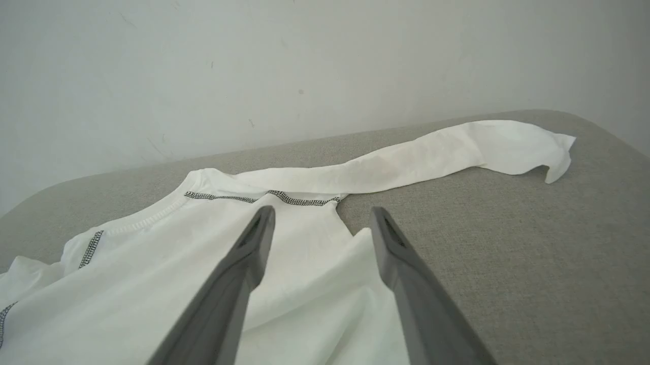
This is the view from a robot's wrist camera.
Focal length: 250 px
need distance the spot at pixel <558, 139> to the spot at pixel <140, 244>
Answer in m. 0.485
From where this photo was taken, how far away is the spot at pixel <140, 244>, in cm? 26.7
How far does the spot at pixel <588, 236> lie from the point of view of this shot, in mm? 193
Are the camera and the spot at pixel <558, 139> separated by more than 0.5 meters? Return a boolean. False
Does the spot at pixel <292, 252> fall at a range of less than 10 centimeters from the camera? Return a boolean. False
